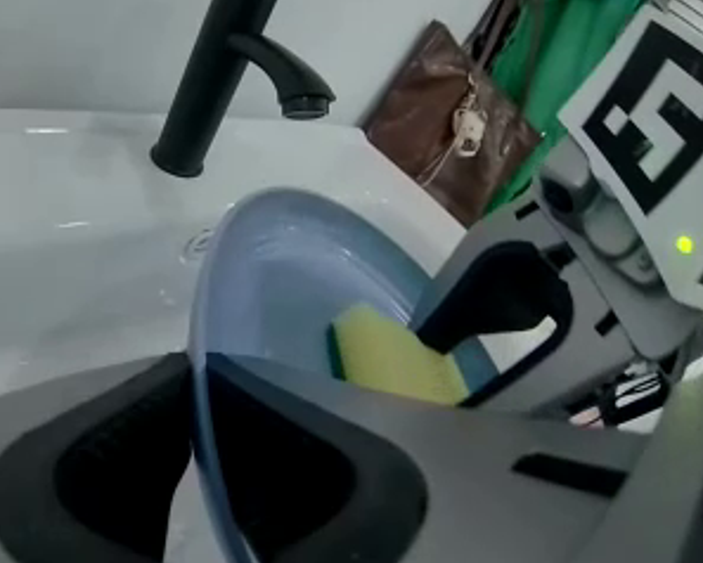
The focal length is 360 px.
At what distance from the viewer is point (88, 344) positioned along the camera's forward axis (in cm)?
22.5

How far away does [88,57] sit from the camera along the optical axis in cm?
18.8

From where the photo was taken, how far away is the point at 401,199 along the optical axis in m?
0.49

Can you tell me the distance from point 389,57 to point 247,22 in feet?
1.26

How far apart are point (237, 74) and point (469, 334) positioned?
21.6 centimetres

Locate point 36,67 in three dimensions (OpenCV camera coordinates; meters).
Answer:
(-0.222, -0.154, 0.159)

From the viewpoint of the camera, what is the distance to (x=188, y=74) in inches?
7.72

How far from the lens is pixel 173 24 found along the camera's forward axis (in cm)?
22.4

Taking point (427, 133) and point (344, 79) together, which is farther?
point (427, 133)

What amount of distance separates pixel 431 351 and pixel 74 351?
0.24m

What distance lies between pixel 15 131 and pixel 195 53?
14.3 cm

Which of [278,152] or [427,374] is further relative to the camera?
[278,152]

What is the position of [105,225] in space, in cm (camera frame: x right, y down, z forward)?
(-14.9, -2.9, 18.5)

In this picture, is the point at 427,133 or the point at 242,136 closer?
the point at 242,136

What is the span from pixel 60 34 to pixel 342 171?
1.106ft

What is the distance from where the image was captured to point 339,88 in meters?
0.46

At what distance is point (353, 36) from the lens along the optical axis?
0.41m

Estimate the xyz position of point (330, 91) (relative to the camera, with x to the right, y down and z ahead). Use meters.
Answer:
(-0.005, -0.094, 0.168)

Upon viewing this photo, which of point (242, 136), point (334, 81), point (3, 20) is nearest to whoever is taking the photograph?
point (3, 20)

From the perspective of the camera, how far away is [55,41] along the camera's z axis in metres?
0.16

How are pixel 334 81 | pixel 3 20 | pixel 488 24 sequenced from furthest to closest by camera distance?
pixel 488 24 → pixel 334 81 → pixel 3 20

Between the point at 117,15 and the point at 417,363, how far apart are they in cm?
31.7

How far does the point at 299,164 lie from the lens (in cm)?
37.3
